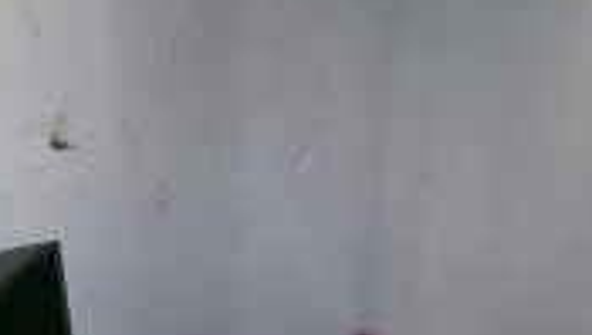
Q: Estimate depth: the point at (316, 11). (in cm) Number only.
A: 25.5
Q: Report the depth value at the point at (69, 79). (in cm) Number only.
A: 27.0
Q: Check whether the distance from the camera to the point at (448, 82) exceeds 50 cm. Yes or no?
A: No.
